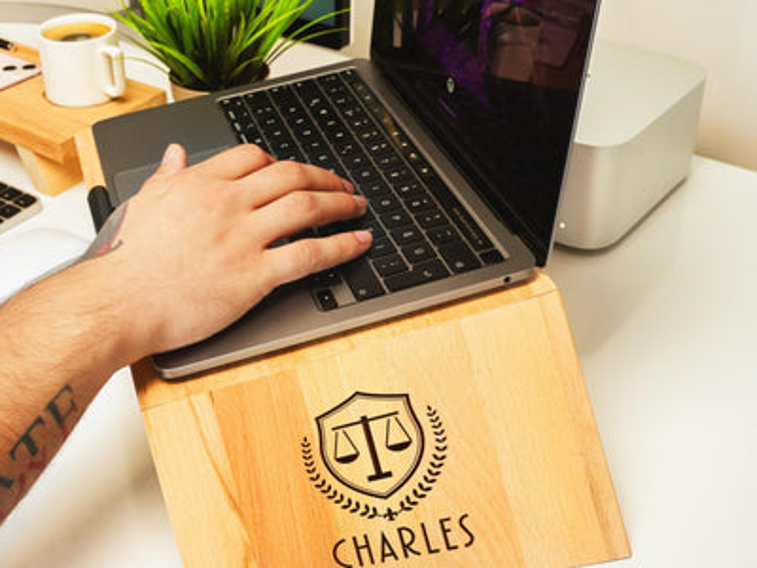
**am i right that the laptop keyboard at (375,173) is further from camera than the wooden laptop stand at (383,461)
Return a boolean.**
True

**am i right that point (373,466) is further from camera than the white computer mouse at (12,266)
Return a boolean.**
False

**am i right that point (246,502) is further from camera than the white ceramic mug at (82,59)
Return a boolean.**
False

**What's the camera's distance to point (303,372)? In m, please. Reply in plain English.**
From the viewpoint of this photo, point (303,372) is 0.805 m away.

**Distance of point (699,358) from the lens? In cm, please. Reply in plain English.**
The range from the camera to point (699,358) is 94.8 cm.

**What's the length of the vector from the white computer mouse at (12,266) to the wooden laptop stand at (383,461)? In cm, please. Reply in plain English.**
Measured in 3D, the distance from the white computer mouse at (12,266) to the wooden laptop stand at (383,461) is 33.8 cm.

